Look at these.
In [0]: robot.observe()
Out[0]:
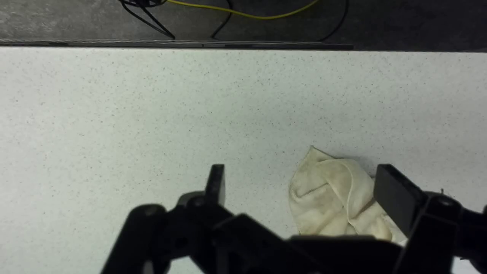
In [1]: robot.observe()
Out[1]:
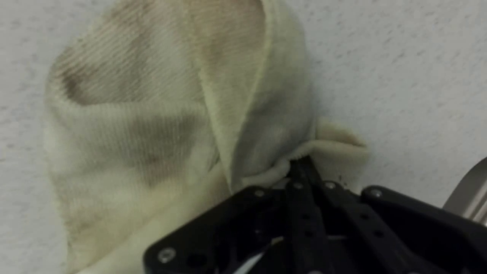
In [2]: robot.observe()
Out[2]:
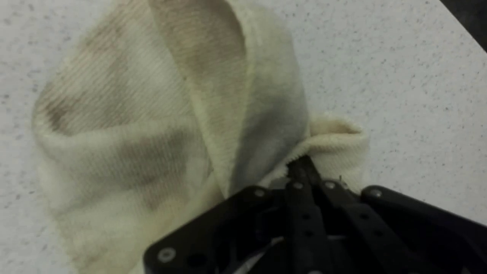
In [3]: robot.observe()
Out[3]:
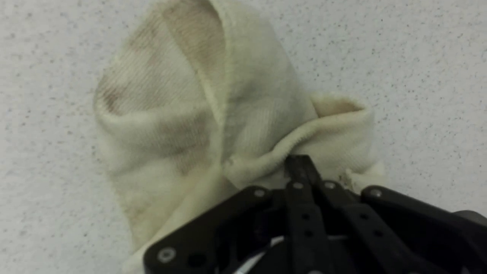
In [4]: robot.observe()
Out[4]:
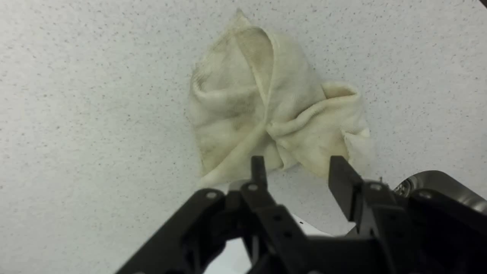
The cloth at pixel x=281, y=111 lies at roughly 25.9 centimeters from the camera.
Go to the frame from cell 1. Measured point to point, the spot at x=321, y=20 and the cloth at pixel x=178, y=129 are 9.7 centimeters apart.
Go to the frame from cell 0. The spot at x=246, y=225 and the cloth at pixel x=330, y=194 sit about 36.9 centimeters from each other.
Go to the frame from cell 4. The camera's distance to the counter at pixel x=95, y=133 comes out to 29.7 centimeters.
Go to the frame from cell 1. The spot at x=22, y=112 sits 13.1 centimeters from the camera.
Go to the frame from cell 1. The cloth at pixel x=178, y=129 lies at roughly 14.8 centimeters from the camera.
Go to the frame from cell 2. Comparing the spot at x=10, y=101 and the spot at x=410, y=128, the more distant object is the spot at x=410, y=128.
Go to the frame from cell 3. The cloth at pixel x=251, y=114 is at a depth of 14.7 centimeters.
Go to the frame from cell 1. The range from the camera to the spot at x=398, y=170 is 20.9 centimeters.
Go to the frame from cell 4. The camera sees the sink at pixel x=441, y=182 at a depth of 37.4 centimeters.
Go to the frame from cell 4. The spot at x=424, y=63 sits 29.4 centimeters from the camera.
